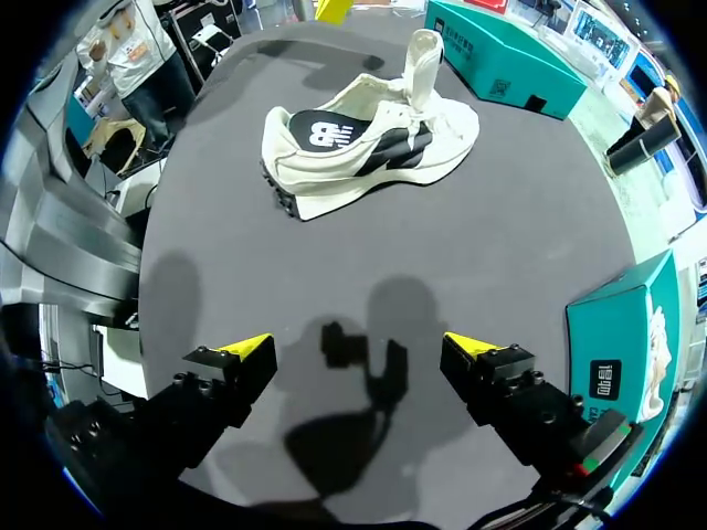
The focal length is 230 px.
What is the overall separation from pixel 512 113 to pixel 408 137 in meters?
0.329

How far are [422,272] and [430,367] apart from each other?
0.336 ft

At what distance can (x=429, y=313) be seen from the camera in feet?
0.760

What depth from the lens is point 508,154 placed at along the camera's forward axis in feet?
0.977

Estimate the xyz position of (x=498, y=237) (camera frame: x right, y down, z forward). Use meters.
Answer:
(0.175, -0.020, 0.255)

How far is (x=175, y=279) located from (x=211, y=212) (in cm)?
10.6

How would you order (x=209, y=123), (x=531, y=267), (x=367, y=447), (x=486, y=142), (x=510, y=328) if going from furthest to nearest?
(x=209, y=123)
(x=486, y=142)
(x=531, y=267)
(x=510, y=328)
(x=367, y=447)

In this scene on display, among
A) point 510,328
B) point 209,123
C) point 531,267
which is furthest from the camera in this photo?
point 209,123

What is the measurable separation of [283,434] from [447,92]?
0.587 m

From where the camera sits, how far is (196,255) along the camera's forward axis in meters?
0.254

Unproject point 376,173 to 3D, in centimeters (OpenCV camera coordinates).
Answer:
(1.9, -8.8, 24.6)

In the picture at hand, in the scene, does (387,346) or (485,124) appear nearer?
(387,346)

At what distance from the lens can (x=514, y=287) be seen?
23.6 centimetres

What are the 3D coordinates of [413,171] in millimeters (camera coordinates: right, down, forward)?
(65, -97, 259)

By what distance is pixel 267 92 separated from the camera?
0.351 m

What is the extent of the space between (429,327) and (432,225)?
4.51 inches

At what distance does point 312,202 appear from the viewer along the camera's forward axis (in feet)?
0.813

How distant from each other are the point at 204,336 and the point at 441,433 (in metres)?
0.293

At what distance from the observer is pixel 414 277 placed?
9.58 inches

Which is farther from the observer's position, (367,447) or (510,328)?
(510,328)

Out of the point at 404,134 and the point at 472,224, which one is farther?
the point at 472,224

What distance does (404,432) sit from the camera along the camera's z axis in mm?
192

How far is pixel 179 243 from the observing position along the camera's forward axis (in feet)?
0.850
